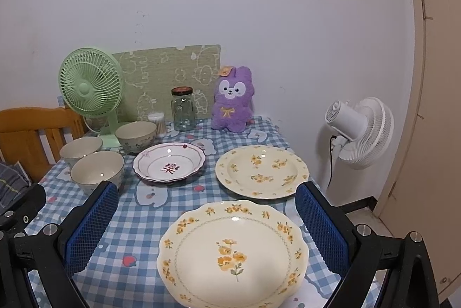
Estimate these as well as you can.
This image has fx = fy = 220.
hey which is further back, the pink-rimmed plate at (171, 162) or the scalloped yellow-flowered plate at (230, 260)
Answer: the pink-rimmed plate
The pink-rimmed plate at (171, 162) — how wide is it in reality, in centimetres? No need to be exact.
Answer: 17 cm wide.
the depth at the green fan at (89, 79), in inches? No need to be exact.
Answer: Looks like 21 in.
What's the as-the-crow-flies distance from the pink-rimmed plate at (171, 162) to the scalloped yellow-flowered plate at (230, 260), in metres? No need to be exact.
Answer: Approximately 0.32 m.
